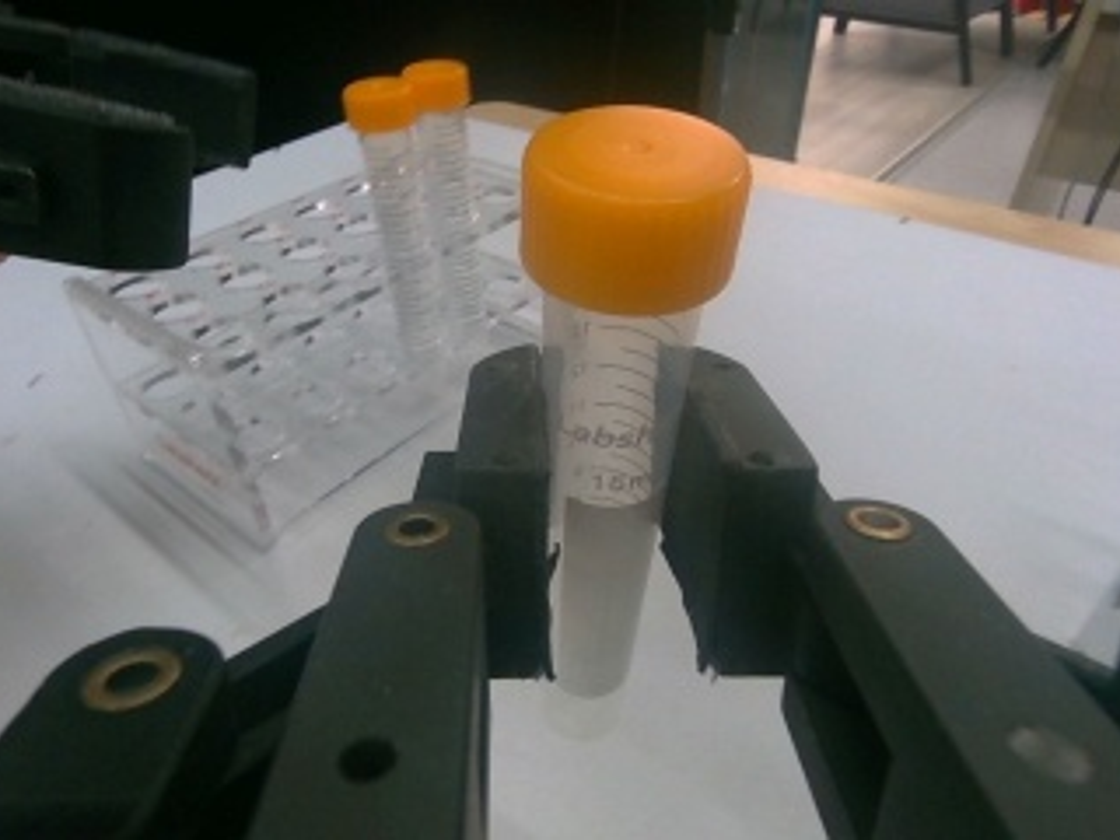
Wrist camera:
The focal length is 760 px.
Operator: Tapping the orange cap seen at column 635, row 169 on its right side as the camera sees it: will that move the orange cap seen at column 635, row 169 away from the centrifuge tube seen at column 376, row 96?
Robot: no
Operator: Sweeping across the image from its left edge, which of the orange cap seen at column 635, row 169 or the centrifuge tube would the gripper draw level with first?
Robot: the centrifuge tube
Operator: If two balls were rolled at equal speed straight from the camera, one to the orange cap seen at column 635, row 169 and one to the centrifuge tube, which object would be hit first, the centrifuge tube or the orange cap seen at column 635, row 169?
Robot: the orange cap
